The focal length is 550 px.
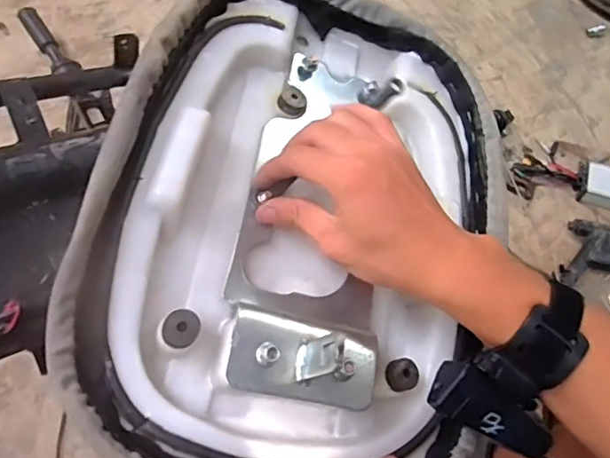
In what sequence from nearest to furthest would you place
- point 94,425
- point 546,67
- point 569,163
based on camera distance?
point 94,425, point 569,163, point 546,67

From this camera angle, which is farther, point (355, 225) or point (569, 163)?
point (569, 163)

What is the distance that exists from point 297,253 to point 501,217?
0.518 ft

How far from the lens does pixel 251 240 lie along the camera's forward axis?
1.211 ft

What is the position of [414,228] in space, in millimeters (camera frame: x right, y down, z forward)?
(62, 0, 309)

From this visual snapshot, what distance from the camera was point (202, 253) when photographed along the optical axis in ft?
1.167

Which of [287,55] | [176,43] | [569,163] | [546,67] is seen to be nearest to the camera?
[176,43]

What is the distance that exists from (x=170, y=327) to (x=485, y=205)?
247mm

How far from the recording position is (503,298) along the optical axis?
304 mm

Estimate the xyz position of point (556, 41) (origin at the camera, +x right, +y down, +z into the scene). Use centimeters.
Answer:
(53.0, -39.6, 109.2)

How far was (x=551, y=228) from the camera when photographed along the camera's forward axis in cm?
91.1

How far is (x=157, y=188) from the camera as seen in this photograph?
0.332 metres

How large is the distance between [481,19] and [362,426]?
100.4cm

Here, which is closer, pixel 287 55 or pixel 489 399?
pixel 489 399

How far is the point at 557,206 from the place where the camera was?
0.942 meters

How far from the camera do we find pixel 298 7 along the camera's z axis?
42.8 centimetres

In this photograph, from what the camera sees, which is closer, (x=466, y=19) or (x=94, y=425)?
(x=94, y=425)

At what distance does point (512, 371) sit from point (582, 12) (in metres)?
1.076

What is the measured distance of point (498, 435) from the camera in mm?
314

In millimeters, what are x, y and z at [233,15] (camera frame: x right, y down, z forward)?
(-51, -153, 394)

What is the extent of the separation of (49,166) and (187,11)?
0.133m

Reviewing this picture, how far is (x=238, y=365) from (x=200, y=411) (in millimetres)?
41

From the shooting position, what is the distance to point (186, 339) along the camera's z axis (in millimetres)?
321
